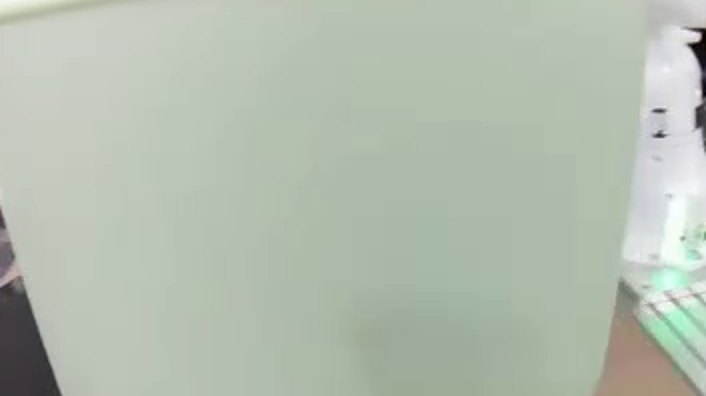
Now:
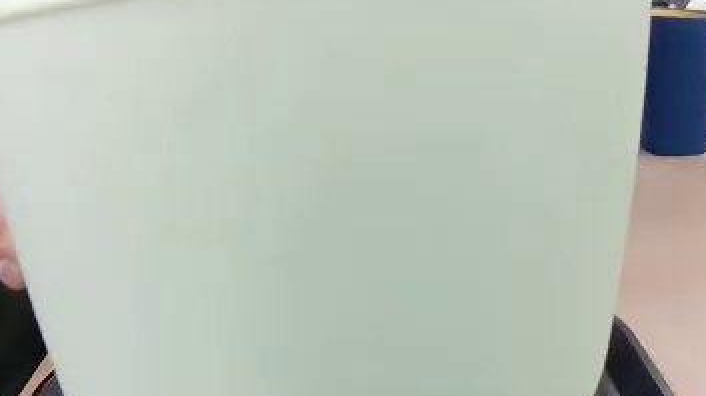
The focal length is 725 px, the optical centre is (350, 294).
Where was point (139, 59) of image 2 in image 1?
on the gripper
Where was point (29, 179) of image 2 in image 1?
on the gripper
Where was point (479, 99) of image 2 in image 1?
moved
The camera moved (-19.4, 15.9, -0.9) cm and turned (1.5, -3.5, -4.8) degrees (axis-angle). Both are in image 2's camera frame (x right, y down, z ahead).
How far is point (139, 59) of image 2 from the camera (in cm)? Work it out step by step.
Same point in image 1: it moves with the camera, so can't triangulate
Depth ≈ 5.7 cm
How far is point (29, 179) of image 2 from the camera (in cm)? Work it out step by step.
Same point in image 1: it moves with the camera, so can't triangulate
Depth ≈ 6.7 cm
